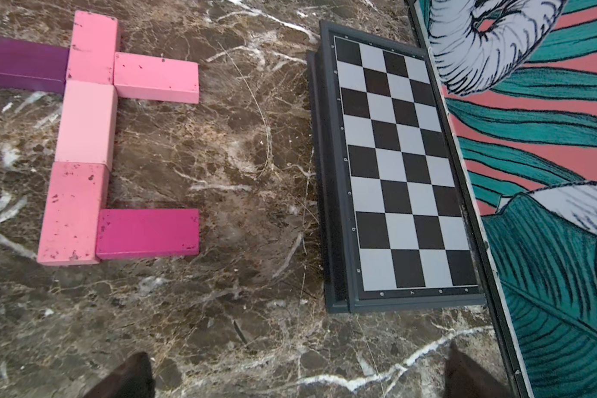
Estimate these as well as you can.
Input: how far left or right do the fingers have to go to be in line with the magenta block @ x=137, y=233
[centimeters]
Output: That's 10.5 cm left.
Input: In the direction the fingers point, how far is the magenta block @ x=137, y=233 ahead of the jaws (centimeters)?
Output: 9.8 cm or so.
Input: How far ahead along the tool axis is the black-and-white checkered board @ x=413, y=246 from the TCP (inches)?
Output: Roughly 5.2 in.
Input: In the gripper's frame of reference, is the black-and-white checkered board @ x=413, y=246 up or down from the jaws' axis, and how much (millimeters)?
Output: The gripper should go 48 mm down.
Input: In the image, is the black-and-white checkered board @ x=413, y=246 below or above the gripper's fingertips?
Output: In the image, the black-and-white checkered board @ x=413, y=246 is above the gripper's fingertips.
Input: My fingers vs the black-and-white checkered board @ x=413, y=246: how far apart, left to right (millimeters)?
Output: Probably 93 mm right.
